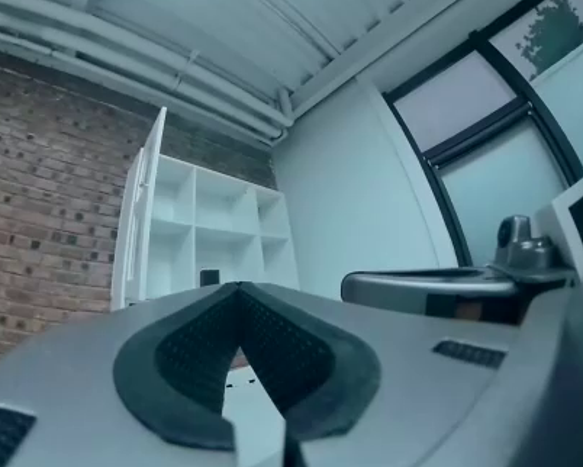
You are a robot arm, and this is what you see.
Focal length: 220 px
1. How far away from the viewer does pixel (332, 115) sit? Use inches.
65.3 in or so.
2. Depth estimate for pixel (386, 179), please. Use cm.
The camera is 140.1 cm from pixel (386, 179).
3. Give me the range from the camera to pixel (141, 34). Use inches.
Somewhere near 33.7 in.
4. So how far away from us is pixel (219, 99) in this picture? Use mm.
I'd say 1283 mm.
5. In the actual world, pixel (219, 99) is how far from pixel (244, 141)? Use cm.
About 57.2 cm.
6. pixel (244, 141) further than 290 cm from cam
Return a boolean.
False
